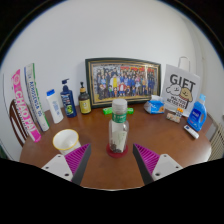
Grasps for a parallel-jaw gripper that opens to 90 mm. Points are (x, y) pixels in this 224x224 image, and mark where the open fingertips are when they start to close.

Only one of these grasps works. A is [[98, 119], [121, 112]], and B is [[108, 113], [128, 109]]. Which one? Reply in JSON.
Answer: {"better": "B", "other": "finger_hits_object"}

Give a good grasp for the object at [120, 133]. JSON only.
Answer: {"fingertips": [[106, 114], [130, 109]]}

